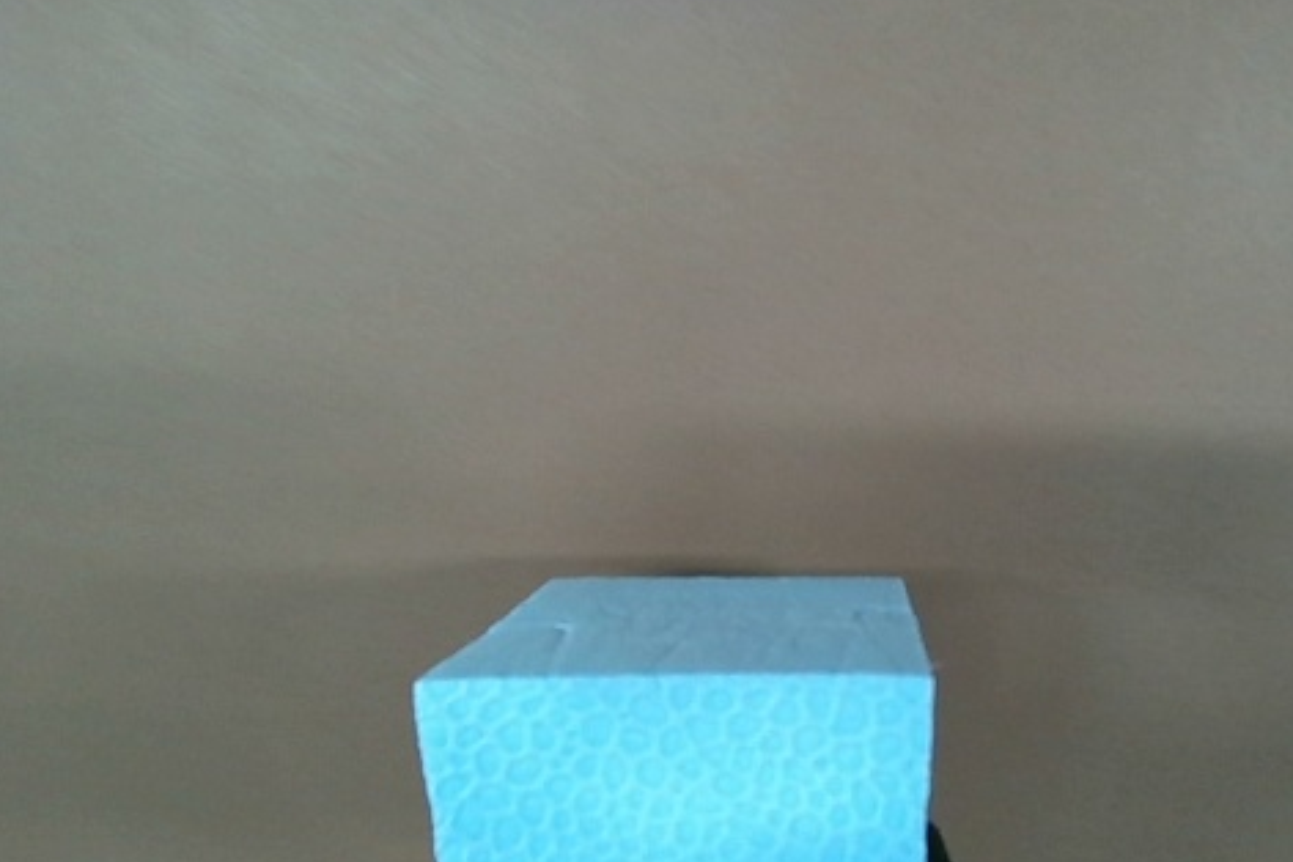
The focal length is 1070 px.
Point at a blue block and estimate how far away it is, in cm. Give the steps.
Position in the image: (679, 770)
Endpoints: (437, 860), (923, 860)
Span in the image = 923 − 437 = 486 px
Physical span ≈ 5.6 cm
Depth = focal length × physical span ÷ span in the image = 1070 × 5.6 ÷ 486 = 12.3 cm
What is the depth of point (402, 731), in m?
0.22
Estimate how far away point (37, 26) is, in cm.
19.3
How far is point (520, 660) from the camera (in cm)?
12.8
